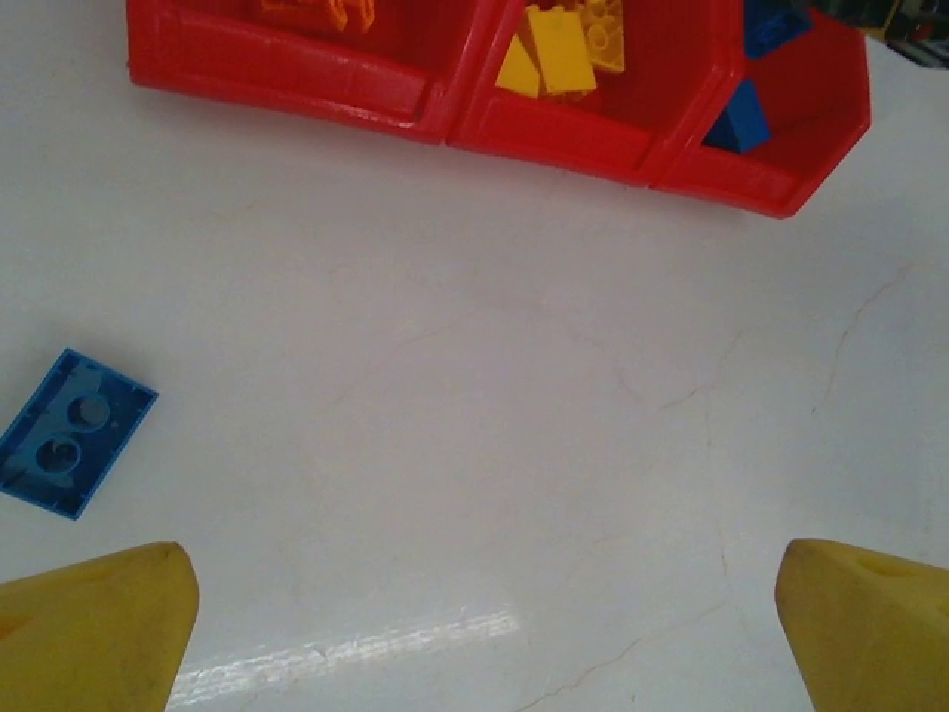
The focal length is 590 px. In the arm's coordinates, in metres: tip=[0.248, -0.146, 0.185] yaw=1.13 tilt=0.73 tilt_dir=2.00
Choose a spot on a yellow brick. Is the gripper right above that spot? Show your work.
Yellow brick: at (519, 74)
Where the gripper would land: (279, 474)
Offset right in the image ~ 0.094 m
Offset up in the image ~ 0.177 m
Image right, in the arm's axes = (cos(yaw), sin(yaw)) = (cos(1.13), sin(1.13)) = (0.427, 0.904)
Image up, in the arm's axes = (-sin(yaw), cos(yaw)) = (-0.904, 0.427)
Move = offset right * image right + offset up * image up = 0.094 * (0.427, 0.904) + 0.177 * (-0.904, 0.427) = (-0.120, 0.161) m
Goal = tip + move = (0.248, -0.146) + (-0.120, 0.161) = (0.128, 0.015) m
Length of the move = sqrt((-0.120)**2 + 0.161**2) = 0.201 m
Lined up (within 0.02 m)? 0.201 >= 0.02, so no
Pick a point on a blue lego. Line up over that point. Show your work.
Blue lego: at (74, 426)
Where the gripper would land: (279, 474)
Offset right in the image ~ -0.070 m
Offset up in the image ~ 0.021 m
Image right, in the arm's axes = (cos(yaw), sin(yaw)) = (cos(1.13), sin(1.13)) = (0.427, 0.904)
Image up, in the arm's axes = (-sin(yaw), cos(yaw)) = (-0.904, 0.427)
Move = offset right * image right + offset up * image up = -0.070 * (0.427, 0.904) + 0.021 * (-0.904, 0.427) = (-0.049, -0.054) m
Goal = tip + move = (0.248, -0.146) + (-0.049, -0.054) = (0.199, -0.200) m
Length of the move = sqrt((-0.049)**2 + (-0.054)**2) = 0.073 m
Lined up before moving (within 0.02 m)? 0.073 >= 0.02, so no
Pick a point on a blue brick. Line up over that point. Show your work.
Blue brick: at (773, 21)
Where the gripper would land: (279, 474)
Offset right in the image ~ 0.230 m
Offset up in the image ~ 0.226 m
Image right, in the arm's axes = (cos(yaw), sin(yaw)) = (cos(1.13), sin(1.13)) = (0.427, 0.904)
Image up, in the arm's axes = (-sin(yaw), cos(yaw)) = (-0.904, 0.427)
Move = offset right * image right + offset up * image up = 0.230 * (0.427, 0.904) + 0.226 * (-0.904, 0.427) = (-0.106, 0.304) m
Goal = tip + move = (0.248, -0.146) + (-0.106, 0.304) = (0.142, 0.158) m
Length of the move = sqrt((-0.106)**2 + 0.304**2) = 0.322 m
Lined up before moving (within 0.02 m)? 0.322 >= 0.02, so no
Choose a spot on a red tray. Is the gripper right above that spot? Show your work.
Red tray: at (396, 77)
Where the gripper would land: (279, 474)
Offset right in the image ~ 0.031 m
Offset up in the image ~ 0.154 m
Image right, in the arm's axes = (cos(yaw), sin(yaw)) = (cos(1.13), sin(1.13)) = (0.427, 0.904)
Image up, in the arm's axes = (-sin(yaw), cos(yaw)) = (-0.904, 0.427)
Move = offset right * image right + offset up * image up = 0.031 * (0.427, 0.904) + 0.154 * (-0.904, 0.427) = (-0.126, 0.094) m
Goal = tip + move = (0.248, -0.146) + (-0.126, 0.094) = (0.122, -0.052) m
Length of the move = sqrt((-0.126)**2 + 0.094**2) = 0.157 m
Lined up (within 0.02 m)? 0.157 >= 0.02, so no
